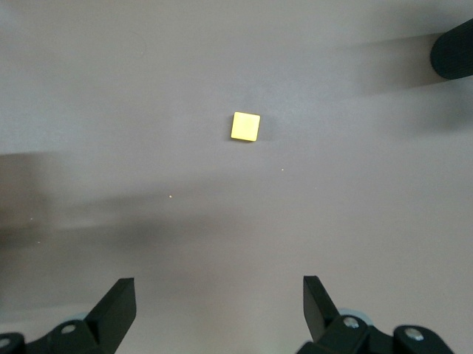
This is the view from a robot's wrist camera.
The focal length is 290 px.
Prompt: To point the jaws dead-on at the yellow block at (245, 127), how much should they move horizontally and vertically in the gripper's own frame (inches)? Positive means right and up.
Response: 1, 4

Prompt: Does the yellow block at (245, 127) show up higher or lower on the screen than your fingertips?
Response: higher

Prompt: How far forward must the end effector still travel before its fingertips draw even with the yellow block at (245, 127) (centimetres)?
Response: 39

